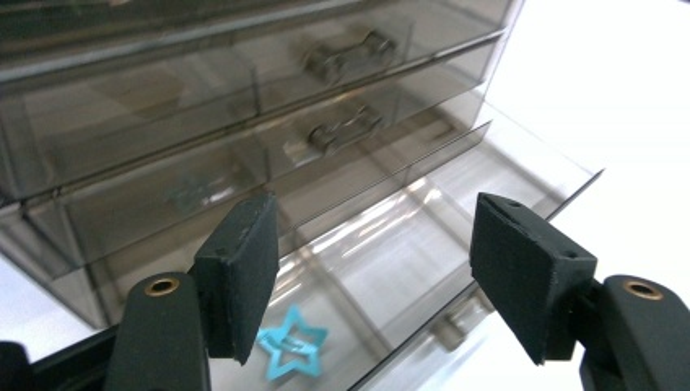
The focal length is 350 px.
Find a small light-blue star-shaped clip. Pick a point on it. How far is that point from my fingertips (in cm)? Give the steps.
Where the fingertips would meet: at (375, 219), depth ≈ 11.4 cm
Small light-blue star-shaped clip: at (277, 341), depth ≈ 14.3 cm
Forward = object depth - fingertip depth = 14.3 - 11.4 = 2.9 cm
Right of the fingertips ≈ -3.7 cm
Down from the fingertips ≈ 5.1 cm
Distance = √(forward² + right² + down²) = √(2.9² + (-3.7)² + 5.1²) = 6.9 cm
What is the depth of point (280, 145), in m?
0.142
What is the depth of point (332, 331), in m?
0.150
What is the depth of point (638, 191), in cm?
22.3
